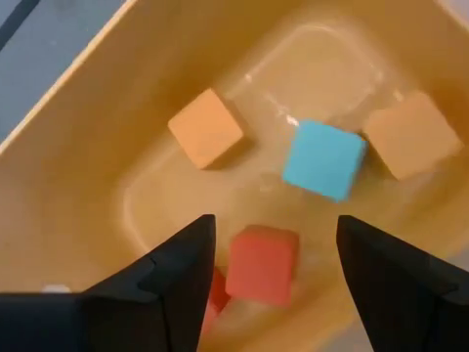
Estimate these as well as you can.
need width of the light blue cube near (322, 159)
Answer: Roughly 3.1 cm.
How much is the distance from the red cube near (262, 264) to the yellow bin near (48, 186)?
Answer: My estimate is 11.0 cm.
